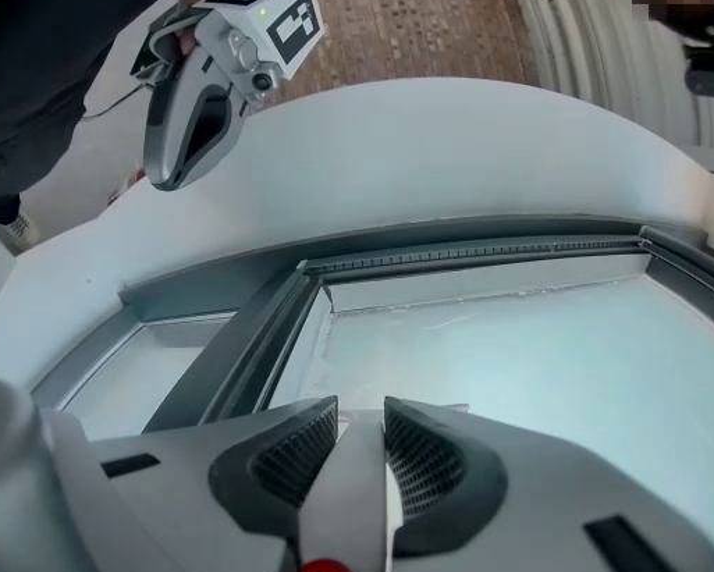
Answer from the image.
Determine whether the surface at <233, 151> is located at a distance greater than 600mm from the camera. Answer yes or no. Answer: no
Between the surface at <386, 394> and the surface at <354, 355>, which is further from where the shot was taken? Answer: the surface at <354, 355>
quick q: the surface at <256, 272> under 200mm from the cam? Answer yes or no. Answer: no
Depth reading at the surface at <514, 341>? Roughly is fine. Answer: approx. 228mm
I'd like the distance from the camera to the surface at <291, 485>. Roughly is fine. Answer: approx. 62mm
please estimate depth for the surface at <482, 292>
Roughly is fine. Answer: approx. 304mm
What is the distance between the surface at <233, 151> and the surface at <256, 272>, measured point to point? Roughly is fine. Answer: approx. 233mm
